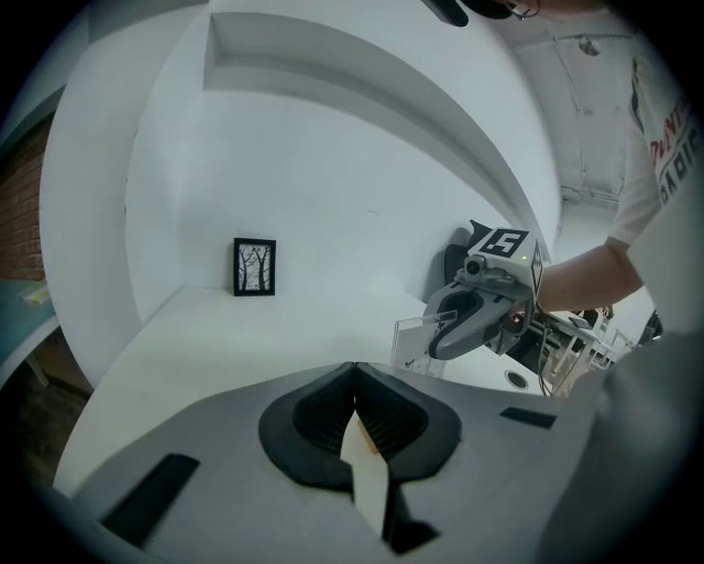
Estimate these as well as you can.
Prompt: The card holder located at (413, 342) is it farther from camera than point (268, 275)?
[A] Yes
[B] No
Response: [B] No

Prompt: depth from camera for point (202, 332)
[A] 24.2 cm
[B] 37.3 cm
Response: [A] 24.2 cm

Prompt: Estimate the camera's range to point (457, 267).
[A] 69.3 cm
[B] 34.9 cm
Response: [A] 69.3 cm

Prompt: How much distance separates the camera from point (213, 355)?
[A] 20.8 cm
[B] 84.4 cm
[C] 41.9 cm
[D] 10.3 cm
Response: [A] 20.8 cm

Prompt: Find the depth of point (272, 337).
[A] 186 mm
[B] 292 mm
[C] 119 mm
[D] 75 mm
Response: [B] 292 mm

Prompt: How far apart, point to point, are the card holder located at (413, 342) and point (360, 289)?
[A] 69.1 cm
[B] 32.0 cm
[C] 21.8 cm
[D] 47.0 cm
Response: [D] 47.0 cm

